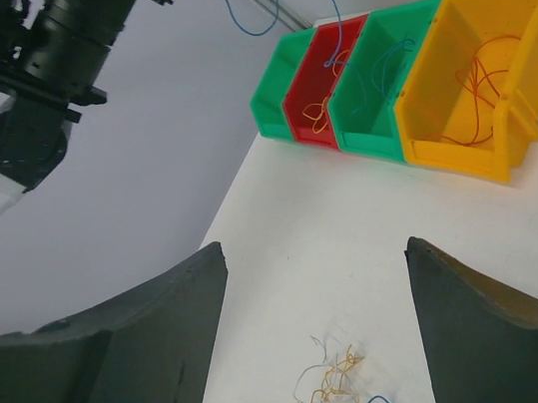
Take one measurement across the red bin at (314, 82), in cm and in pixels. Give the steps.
True size: about 18.0 cm
Opposite edges: (307, 142), (333, 23)
Size in the image = sqrt((333 - 307)^2 + (142 - 23)^2) = 122 px
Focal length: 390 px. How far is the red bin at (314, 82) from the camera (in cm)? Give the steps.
Depth = focal length * true size / size in the image = 390 * 18.0 / 122 = 57.5 cm
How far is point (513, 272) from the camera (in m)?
0.34
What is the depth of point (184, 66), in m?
0.75
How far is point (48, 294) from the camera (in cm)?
74.0
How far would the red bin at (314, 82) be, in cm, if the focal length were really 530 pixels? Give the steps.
Depth = focal length * true size / size in the image = 530 * 18.0 / 122 = 78.2 cm
